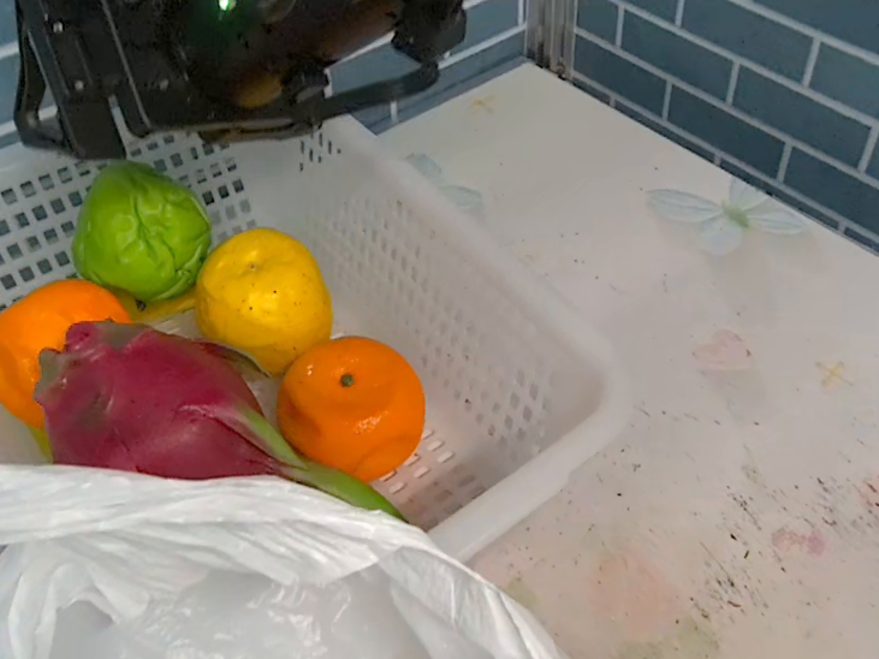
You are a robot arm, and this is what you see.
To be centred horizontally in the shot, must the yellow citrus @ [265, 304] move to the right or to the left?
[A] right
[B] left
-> A
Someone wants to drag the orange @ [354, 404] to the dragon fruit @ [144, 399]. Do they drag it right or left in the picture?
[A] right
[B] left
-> B
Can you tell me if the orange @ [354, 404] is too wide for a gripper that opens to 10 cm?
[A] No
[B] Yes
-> A
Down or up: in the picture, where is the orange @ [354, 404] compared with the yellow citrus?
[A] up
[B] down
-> B
